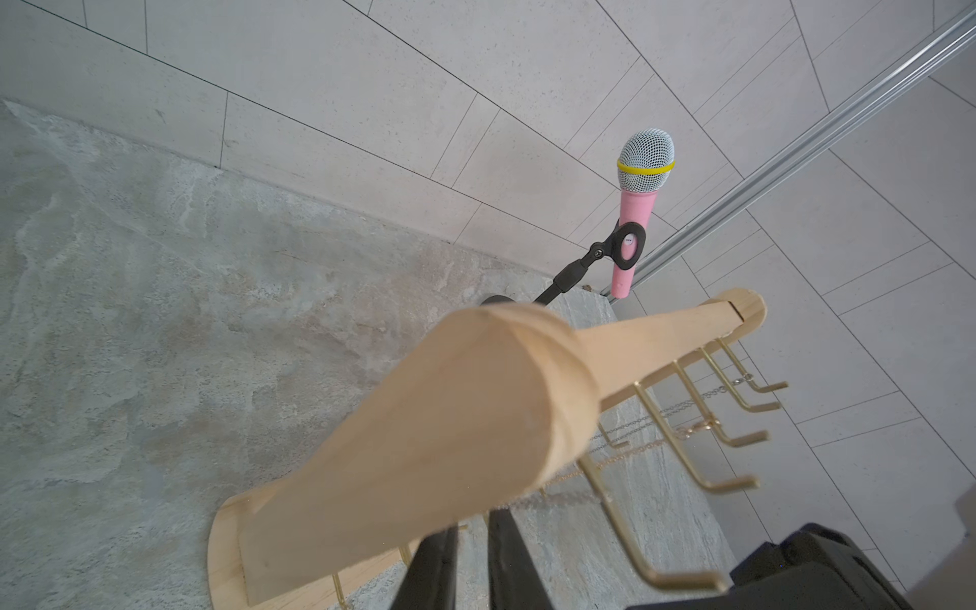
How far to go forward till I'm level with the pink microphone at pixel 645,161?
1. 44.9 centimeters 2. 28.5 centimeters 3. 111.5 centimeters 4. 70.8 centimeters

2

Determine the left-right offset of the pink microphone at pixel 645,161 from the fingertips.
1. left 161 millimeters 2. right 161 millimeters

2

